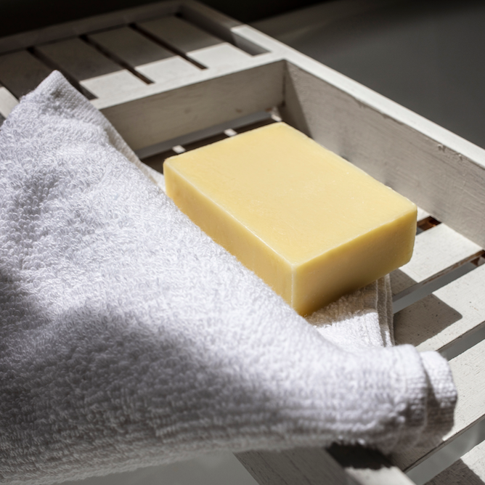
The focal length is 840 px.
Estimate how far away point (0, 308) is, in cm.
25.7
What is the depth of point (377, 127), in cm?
33.9
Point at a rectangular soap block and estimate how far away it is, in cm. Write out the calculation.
Pixel: (295, 212)
Edge pixels: (168, 160), (408, 260)
Size in the image = sqrt((408 - 168)**2 + (260 - 160)**2) = 260 px
Physical size ~ 8.8 cm
Distance = focal length * physical size / size in the image = 840 * 8.8 / 260 = 28.4 cm
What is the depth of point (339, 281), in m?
0.28
